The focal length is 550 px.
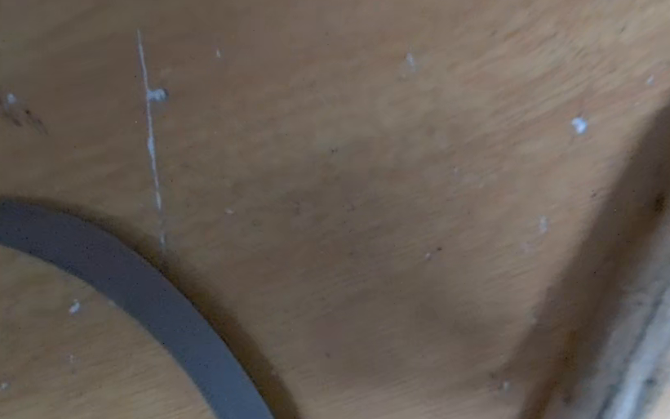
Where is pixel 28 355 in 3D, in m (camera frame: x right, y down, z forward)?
(-0.082, 0.040, 0.184)

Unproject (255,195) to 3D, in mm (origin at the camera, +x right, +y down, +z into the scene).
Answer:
(-19, -3, 161)

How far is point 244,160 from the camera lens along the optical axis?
162 millimetres

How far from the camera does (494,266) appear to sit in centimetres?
13.7

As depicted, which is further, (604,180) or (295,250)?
(295,250)

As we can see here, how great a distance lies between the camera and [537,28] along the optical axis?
0.444ft

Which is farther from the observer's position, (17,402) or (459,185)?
(17,402)

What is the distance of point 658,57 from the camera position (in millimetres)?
124

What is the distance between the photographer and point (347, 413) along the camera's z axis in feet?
0.494

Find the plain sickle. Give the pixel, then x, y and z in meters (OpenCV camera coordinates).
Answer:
(605, 382), at (0.062, 0.037, 0.112)

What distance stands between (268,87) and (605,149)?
0.296ft

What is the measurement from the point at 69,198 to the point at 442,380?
4.48 inches

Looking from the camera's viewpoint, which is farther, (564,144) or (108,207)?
(108,207)

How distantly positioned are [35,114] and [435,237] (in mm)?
116

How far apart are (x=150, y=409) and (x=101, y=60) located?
0.091 meters

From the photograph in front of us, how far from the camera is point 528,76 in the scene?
136mm

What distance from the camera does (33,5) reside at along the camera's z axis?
184mm

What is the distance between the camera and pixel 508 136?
0.450 ft
